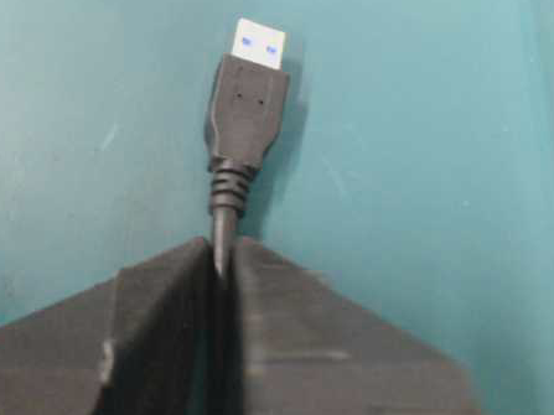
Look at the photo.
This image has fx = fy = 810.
How far off is the spot at pixel (472,152) from the spot at pixel (326,258)? Measure in cm. Reply in plain English. Answer: The distance separating the spot at pixel (326,258) and the spot at pixel (472,152) is roughly 3.7 centimetres.
How far off is the spot at pixel (488,143) from the spot at pixel (548,133)? Measure in cm. Reply in plain English. Answer: The distance separating the spot at pixel (548,133) and the spot at pixel (488,143) is roughly 1.3 centimetres.
How far off is the spot at pixel (526,414) from the spot at pixel (476,331)? Measure in cm. Reply in plain English. Answer: The distance separating the spot at pixel (476,331) and the spot at pixel (526,414) is roughly 1.7 centimetres.
the depth at the spot at pixel (26,340)? Measure in cm. Reply in plain English. Answer: The distance from the camera to the spot at pixel (26,340) is 8.7 centimetres.
Please tell me the depth of the spot at pixel (526,414) as seen from the camera. Measure in cm. Reply in plain English. Answer: The camera sees the spot at pixel (526,414) at a depth of 14.6 centimetres.
what depth is the spot at pixel (476,331) at
Measure in cm. Reply in plain English. Answer: In this image, the depth of the spot at pixel (476,331) is roughly 14.9 centimetres.
Along the viewing direction, how far away is the spot at pixel (488,143)? Measure in cm. Reply in plain English. Answer: Seen from the camera, the spot at pixel (488,143) lies at a depth of 16.7 centimetres.
